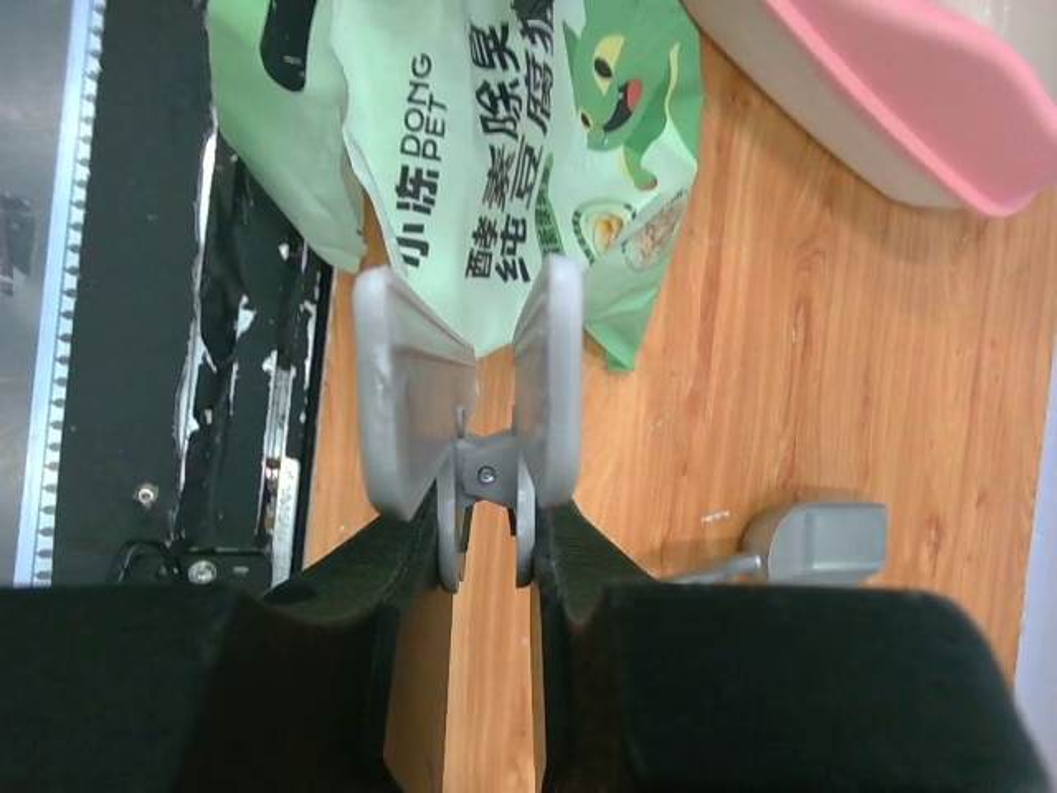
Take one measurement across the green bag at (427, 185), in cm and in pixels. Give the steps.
Actual size ~ 21.6 cm
Opposite edges: (265, 185), (691, 185)
Apparent size = 691 - 265 = 426 px
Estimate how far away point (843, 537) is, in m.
0.50
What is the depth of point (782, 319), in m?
0.50
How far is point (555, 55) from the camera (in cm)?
27.0
